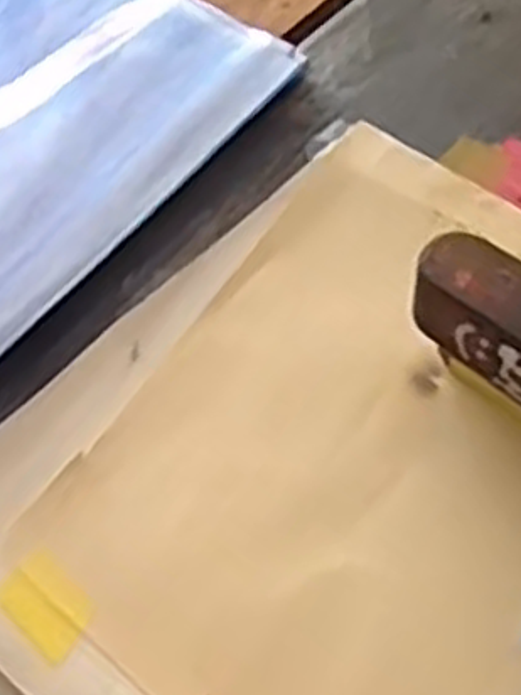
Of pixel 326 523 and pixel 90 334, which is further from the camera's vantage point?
pixel 90 334

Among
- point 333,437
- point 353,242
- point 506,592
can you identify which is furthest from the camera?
point 353,242

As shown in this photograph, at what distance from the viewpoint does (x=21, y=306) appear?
37.6 centimetres

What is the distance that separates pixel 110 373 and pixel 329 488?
85mm

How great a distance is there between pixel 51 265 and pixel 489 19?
0.704 feet

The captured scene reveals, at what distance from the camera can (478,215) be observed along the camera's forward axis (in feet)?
1.316

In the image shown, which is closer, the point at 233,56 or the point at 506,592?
the point at 506,592

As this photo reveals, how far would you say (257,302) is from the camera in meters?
0.389

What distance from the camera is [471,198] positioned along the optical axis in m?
0.406

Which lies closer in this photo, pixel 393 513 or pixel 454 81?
pixel 393 513

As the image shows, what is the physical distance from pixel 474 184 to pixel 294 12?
128 millimetres

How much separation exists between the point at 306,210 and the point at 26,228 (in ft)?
0.328

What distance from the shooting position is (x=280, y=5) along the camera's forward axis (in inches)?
18.81

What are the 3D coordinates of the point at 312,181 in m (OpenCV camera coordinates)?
(0.020, -0.063, 0.414)

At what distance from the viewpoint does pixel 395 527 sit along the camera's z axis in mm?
340

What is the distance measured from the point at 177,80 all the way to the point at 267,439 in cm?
15.0

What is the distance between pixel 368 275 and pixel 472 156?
0.233ft

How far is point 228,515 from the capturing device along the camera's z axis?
348 millimetres

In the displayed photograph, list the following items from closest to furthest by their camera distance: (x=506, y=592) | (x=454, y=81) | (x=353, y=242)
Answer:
(x=506, y=592) < (x=353, y=242) < (x=454, y=81)

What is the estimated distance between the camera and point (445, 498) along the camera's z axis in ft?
1.126

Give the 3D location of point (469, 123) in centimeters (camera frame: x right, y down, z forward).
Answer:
(8.2, -8.8, 42.5)

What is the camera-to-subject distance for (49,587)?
0.343m

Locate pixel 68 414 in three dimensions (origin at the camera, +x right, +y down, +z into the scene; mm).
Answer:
(-62, 21, 372)
